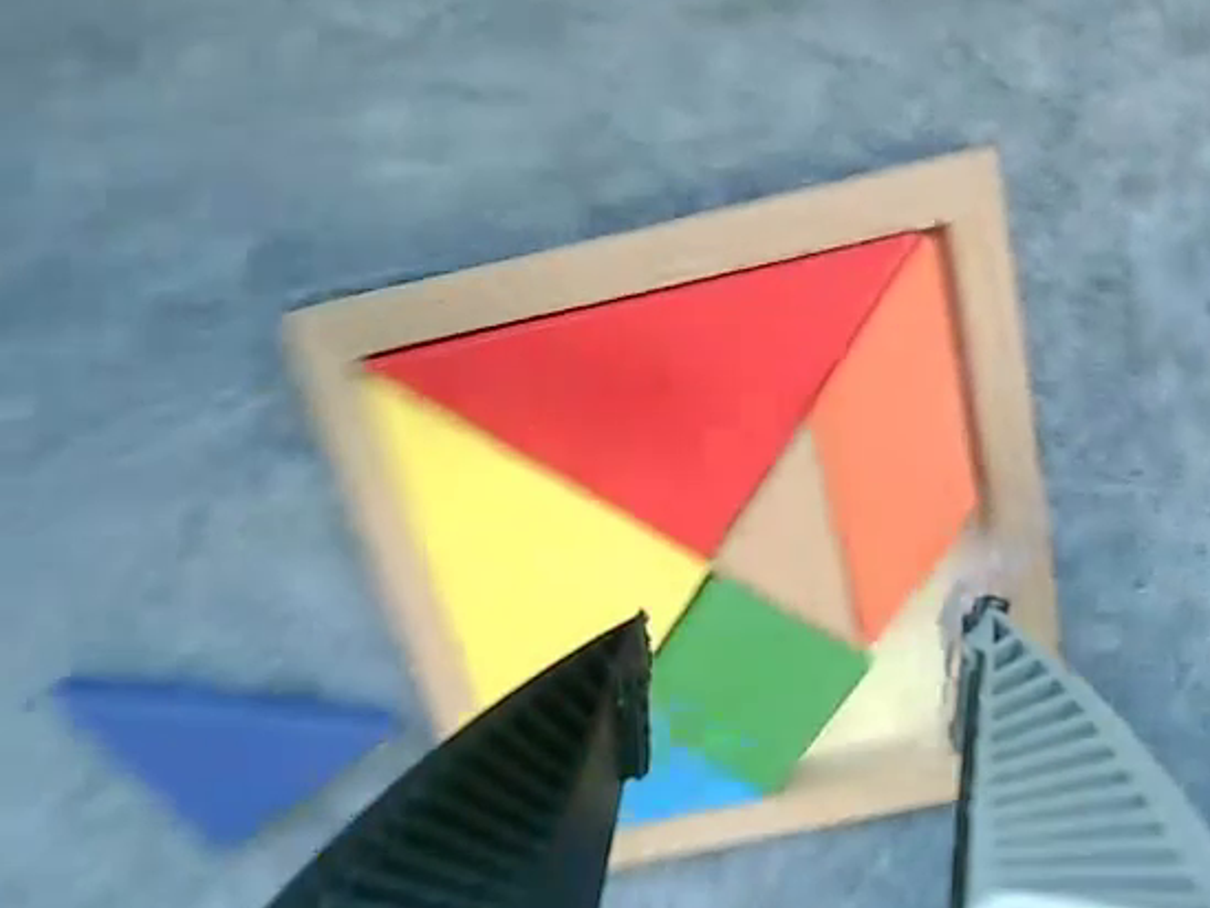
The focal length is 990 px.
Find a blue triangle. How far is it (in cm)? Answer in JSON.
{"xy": [210, 743], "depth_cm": 19.1}
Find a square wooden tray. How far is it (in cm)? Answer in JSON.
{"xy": [986, 391], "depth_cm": 17.2}
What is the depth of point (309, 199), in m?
0.168
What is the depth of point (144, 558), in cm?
19.0
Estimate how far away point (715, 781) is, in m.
0.195
